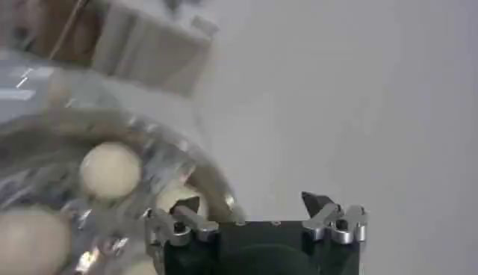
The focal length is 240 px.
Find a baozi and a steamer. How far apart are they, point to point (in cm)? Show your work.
Baozi: at (110, 169), depth ≈ 28.6 cm
Steamer: at (45, 127), depth ≈ 26.5 cm
Offset across the image ≈ 7.9 cm
Depth offset = 28.6 - 26.5 = 2.1 cm
Total distance = √(offset across the image² + depth offset²) = √(7.9² + 2.1²) = 8.2 cm
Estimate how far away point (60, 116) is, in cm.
27.2
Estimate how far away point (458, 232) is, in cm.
32.1
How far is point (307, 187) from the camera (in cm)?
50.2
